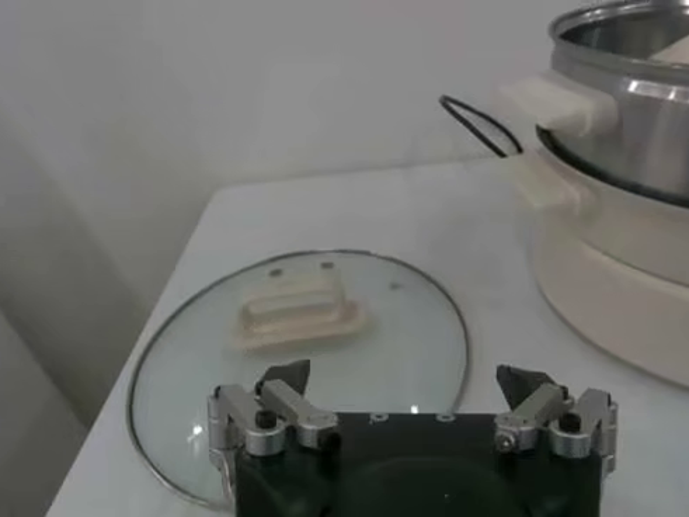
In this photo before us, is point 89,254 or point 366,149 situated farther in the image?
point 89,254

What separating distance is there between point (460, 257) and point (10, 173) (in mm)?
634

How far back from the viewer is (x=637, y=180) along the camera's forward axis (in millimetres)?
279

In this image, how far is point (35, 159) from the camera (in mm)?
669

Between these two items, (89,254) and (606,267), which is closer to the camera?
(606,267)

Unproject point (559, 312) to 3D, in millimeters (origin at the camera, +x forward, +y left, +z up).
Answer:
(391, -189, -47)

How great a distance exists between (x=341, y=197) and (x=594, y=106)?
0.379m

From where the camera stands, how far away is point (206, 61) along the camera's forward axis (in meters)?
0.590

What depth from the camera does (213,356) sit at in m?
0.409

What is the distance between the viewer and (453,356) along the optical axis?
0.375m

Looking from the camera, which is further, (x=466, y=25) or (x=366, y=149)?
(x=366, y=149)

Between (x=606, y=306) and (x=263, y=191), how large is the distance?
0.466 m

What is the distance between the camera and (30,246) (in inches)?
29.54

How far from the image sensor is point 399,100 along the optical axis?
0.614 m

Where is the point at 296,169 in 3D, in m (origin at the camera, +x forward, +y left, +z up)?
(0.672, 0.067, 0.128)

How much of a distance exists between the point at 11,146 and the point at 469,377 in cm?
67.2

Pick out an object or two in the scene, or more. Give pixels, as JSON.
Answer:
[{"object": "round glass lid", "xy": [298, 354]}]

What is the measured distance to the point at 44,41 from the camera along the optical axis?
0.582 meters
